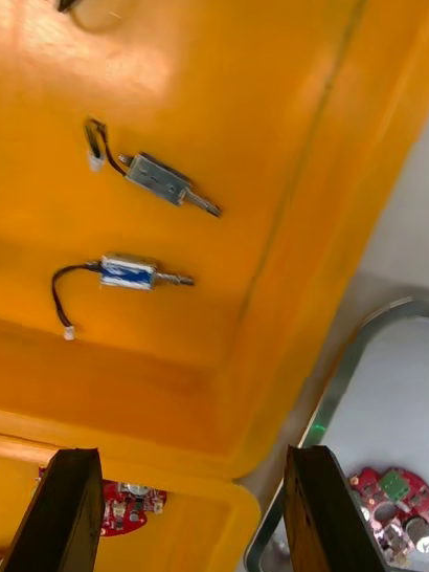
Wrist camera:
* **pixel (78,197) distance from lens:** 22cm
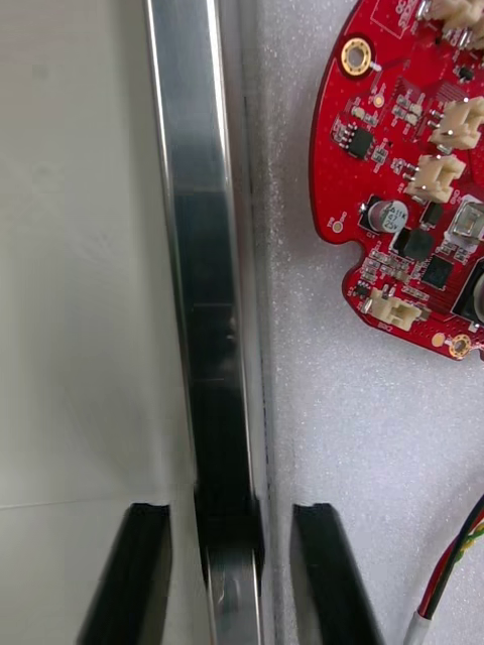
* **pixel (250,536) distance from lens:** 8cm
